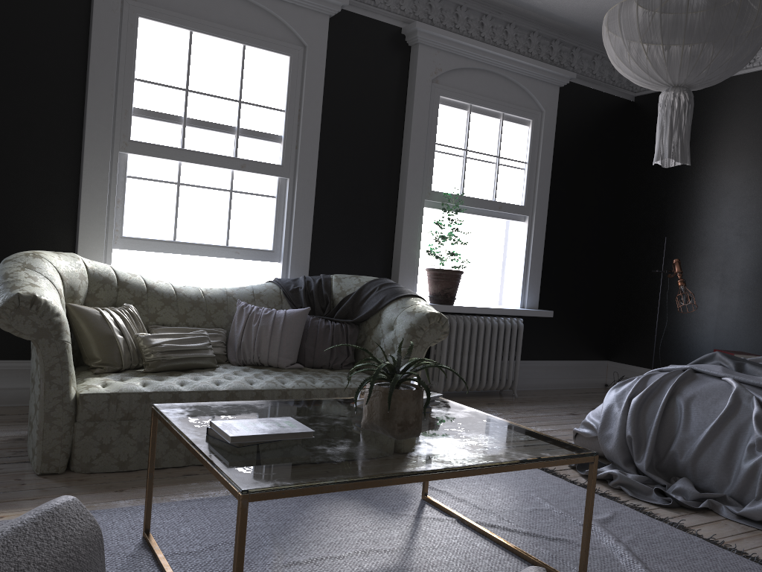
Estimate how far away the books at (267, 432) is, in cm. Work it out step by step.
Opposite edges: (213, 434), (312, 429)
Real size ≈ 34.8 cm
Apparent size = √((312 - 213)² + (434 - 429)²) = 99 px
Focal length ≈ 660 px
Depth = focal length · real size / apparent size = 660 · 34.8 / 99 = 232.0 cm
